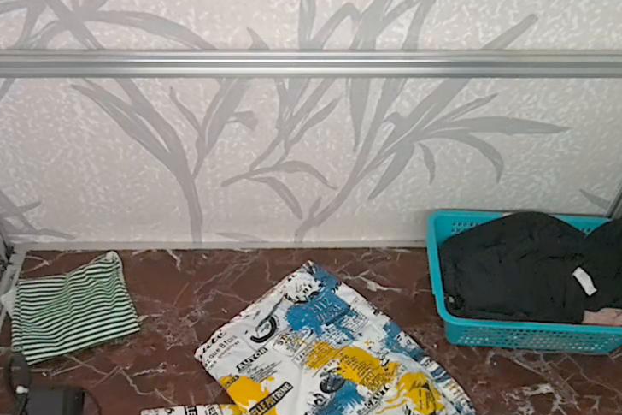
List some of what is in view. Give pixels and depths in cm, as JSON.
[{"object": "teal plastic laundry basket", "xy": [596, 333], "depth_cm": 102.7}, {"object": "black garment", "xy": [503, 266], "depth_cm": 107.9}]
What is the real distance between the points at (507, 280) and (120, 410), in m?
0.675
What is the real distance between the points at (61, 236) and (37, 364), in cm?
31.7
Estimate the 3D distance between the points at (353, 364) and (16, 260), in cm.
70.6
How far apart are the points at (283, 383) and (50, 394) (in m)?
0.419
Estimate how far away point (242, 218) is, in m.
1.233
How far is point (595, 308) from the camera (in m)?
1.034
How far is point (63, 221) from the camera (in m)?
1.233
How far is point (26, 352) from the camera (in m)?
1.051
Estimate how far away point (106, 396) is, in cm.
103.6
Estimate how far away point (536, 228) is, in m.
1.123
